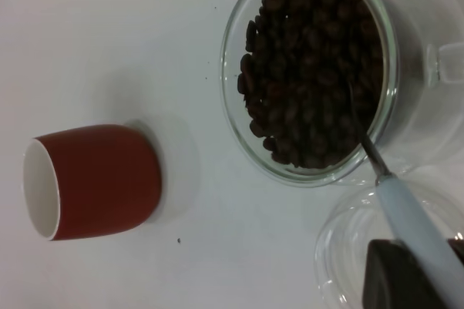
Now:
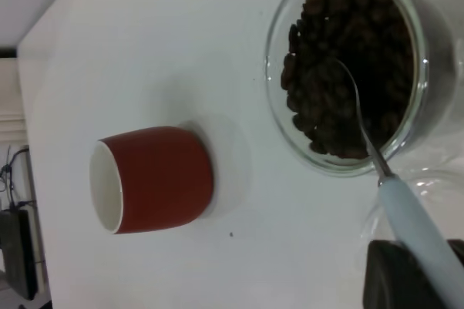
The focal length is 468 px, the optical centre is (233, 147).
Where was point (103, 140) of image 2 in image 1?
[39, 138]
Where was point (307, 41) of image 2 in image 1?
[266, 38]
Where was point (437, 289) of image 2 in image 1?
on the gripper
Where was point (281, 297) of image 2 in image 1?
[231, 308]
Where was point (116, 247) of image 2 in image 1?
[54, 251]
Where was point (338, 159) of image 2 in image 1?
[299, 169]
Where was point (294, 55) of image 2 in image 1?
[251, 54]
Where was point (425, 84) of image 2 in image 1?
[394, 91]
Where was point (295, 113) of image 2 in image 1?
[252, 119]
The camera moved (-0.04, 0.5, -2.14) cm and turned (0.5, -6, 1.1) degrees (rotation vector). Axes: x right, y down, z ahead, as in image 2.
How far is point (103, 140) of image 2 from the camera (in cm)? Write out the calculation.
Same point in image 1: (39, 138)
Lens distortion: small
Without the rotation = (39, 138) rotated by (-0.5, 6, -1.1) degrees = (94, 145)
Shift in x = 94 - 103 = -9 px, too small to triangulate
Depth by eye ≈ 39.0 cm
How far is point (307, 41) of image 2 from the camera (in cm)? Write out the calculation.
Same point in image 1: (266, 38)
Lens distortion: small
Without the rotation = (266, 38) rotated by (-0.5, 6, -1.1) degrees = (314, 40)
Shift in x = 314 - 307 = 7 px, too small to triangulate
Depth by eye ≈ 21.8 cm
